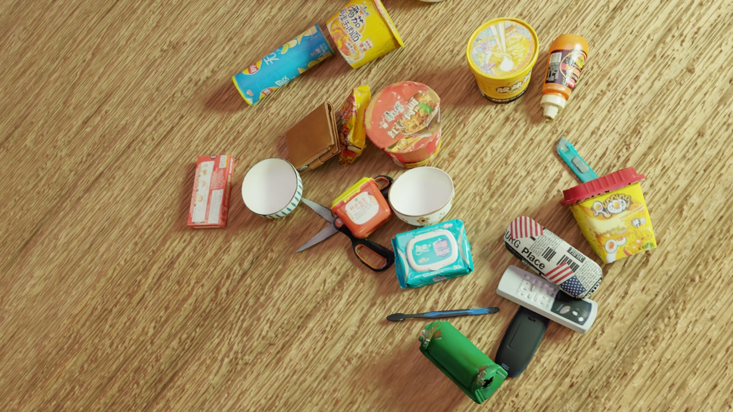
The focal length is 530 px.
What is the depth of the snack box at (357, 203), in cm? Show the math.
Edges: (364, 177), (364, 238)
Physical span ≈ 10.8 cm
Span in the image = 238 − 177 = 61 px
Depth = focal length × physical span ÷ span in the image = 530 × 10.8 ÷ 61 = 93.8 cm
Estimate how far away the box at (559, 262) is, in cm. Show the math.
Edges: (507, 226), (597, 289)
Physical span ≈ 17.1 cm
Span in the image = √((597 − 507)² + (289 − 226)²) = 110 px
Depth = focal length × physical span ÷ span in the image = 530 × 17.1 ÷ 110 = 82.4 cm
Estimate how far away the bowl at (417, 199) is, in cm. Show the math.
Edges: (388, 196), (454, 196)
Physical span ≈ 11.5 cm
Span in the image = 454 − 388 = 66 px
Depth = focal length × physical span ÷ span in the image = 530 × 11.5 ÷ 66 = 92.3 cm
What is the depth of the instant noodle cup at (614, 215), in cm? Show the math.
Edges: (561, 203), (644, 176)
Physical span ≈ 13.4 cm
Span in the image = √((644 − 561)² + (203 − 176)²) = 87 px
Depth = focal length × physical span ÷ span in the image = 530 × 13.4 ÷ 87 = 81.6 cm
